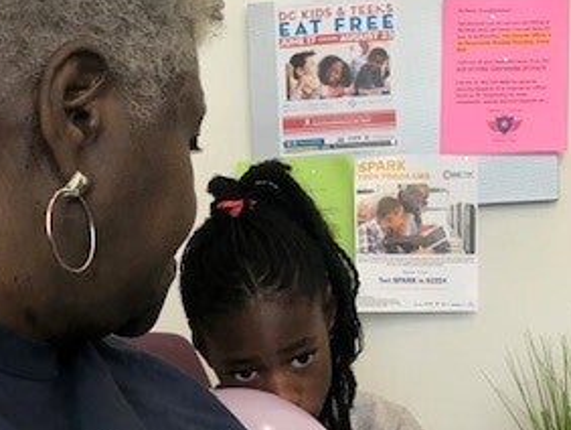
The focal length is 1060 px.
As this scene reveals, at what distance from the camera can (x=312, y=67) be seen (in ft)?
6.79

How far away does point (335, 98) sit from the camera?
207cm

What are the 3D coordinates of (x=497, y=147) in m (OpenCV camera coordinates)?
(0.39, -0.12, 2.02)

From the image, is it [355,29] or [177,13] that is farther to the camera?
[355,29]

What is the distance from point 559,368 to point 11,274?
4.93ft

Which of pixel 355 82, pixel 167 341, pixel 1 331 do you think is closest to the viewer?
pixel 1 331

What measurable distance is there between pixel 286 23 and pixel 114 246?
1.38 meters

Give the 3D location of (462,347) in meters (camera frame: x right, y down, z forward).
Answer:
(0.34, 0.25, 2.04)

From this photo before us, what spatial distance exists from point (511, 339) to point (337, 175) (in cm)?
46

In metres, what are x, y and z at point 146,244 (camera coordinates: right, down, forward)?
(-0.10, 0.02, 0.79)

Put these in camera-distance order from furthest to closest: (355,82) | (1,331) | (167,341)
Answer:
(355,82) → (167,341) → (1,331)

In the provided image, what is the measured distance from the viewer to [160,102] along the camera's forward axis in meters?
0.79

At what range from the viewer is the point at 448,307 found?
202 centimetres

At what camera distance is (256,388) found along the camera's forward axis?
1365 mm

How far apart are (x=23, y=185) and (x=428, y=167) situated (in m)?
1.39

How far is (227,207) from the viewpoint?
5.12 feet

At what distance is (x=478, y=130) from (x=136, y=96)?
4.42ft

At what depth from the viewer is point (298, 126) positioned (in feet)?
6.82

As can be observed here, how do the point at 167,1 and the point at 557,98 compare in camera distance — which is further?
the point at 557,98

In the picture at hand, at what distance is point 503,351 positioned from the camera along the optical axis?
2.03 metres

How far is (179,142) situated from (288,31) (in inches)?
51.2

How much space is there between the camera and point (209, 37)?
0.88 metres

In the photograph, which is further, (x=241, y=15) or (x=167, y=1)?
(x=241, y=15)
